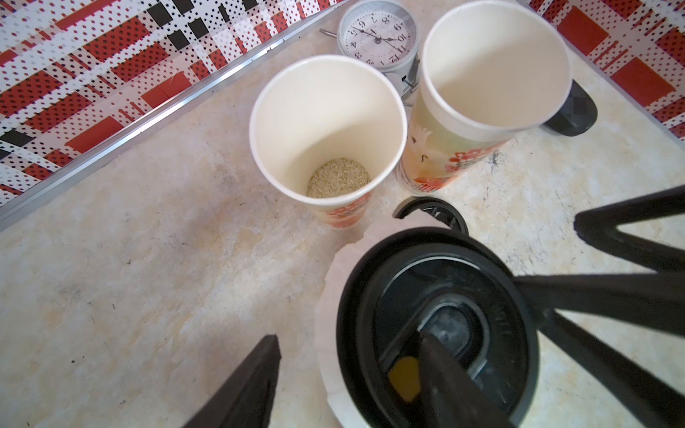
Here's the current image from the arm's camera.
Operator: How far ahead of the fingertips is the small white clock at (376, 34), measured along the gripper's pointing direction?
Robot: approximately 30.6 cm
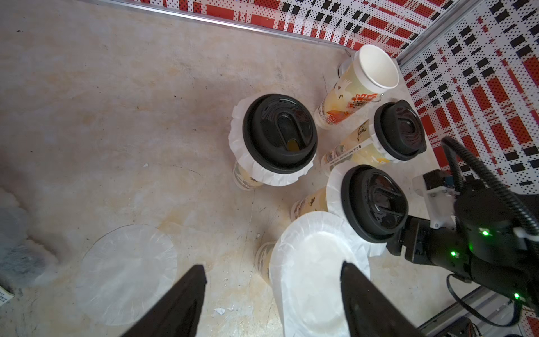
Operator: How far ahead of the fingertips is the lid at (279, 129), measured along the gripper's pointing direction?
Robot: approximately 13.3 cm
